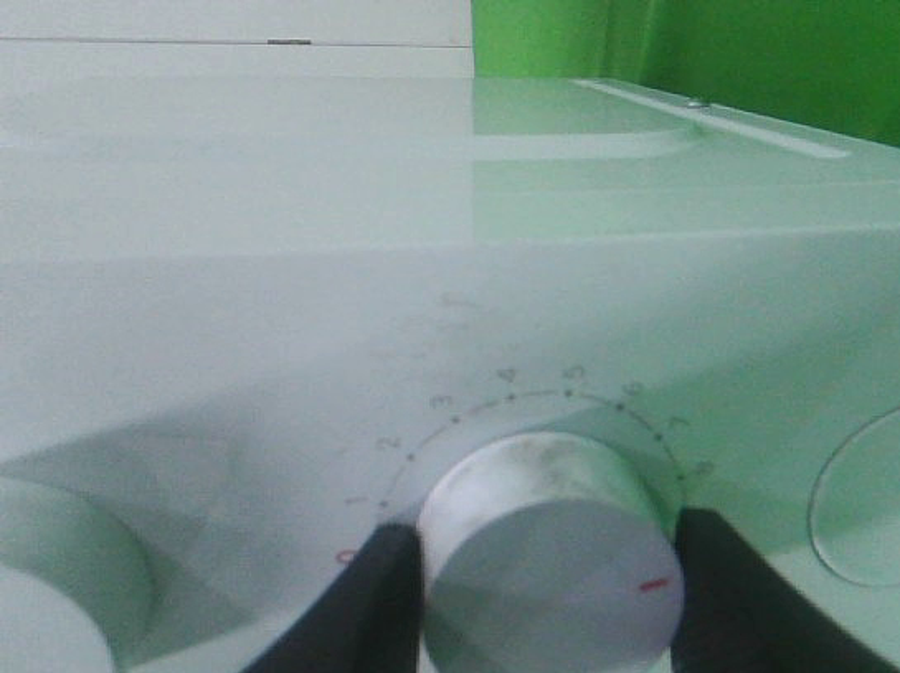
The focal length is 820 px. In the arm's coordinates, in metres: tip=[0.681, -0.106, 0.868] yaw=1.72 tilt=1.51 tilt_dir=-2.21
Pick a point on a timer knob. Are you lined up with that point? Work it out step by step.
Timer knob: pixel (555, 576)
Spot straight below the gripper: (530, 579)
Gap right in the image: about 0.012 m
Gap up in the image: about -0.002 m
Image right, in the arm's axes = (cos(yaw), sin(yaw)) = (cos(1.72), sin(1.72)) = (-0.149, 0.989)
Image up, in the arm's axes = (-sin(yaw), cos(yaw)) = (-0.989, -0.149)
Move = gap right * image right + gap up * image up = 0.012 * (-0.149, 0.989) + (-0.002) * (-0.989, -0.149) = (0.000, 0.012) m
New position = tip + move = (0.681, -0.106) + (0.000, 0.012) = (0.681, -0.094) m
Distance to move = sqrt(0.000^2 + 0.012^2) = 0.012 m
Lined up (within 0.02 m)? 0.012 < 0.02, so yes
